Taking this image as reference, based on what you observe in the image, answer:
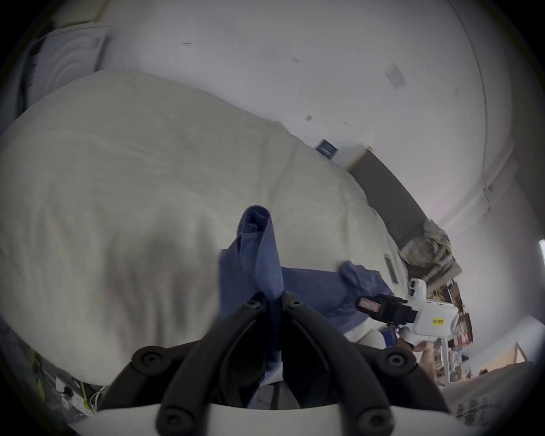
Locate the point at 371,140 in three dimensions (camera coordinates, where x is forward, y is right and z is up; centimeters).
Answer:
(120.9, 88.5, 69.9)

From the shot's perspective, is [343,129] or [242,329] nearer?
[242,329]

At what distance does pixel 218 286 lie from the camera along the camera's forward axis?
22.8cm

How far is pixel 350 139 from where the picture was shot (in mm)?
1205

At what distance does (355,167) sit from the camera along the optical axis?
1277mm

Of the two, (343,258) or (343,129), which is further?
(343,129)

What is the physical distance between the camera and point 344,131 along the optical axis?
45.00 inches

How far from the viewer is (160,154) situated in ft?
0.978

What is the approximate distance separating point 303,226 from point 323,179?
439mm

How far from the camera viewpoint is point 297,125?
1081 millimetres

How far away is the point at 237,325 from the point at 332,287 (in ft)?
1.075

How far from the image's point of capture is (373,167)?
3.671 ft

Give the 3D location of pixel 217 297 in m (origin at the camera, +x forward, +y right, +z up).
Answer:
(0.217, -0.081, -0.117)

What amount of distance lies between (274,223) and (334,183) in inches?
23.72

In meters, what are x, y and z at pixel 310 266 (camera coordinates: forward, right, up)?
(0.372, 0.089, -0.113)

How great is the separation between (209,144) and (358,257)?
0.614m

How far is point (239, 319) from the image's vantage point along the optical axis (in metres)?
0.073

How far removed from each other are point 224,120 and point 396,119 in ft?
4.796

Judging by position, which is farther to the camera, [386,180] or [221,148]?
[386,180]

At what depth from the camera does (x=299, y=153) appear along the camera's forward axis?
2.783ft

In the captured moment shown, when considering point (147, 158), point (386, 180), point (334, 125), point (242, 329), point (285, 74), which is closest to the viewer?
point (242, 329)

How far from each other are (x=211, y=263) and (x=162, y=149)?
28.8 cm

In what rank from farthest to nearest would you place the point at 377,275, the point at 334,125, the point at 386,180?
the point at 334,125 → the point at 386,180 → the point at 377,275
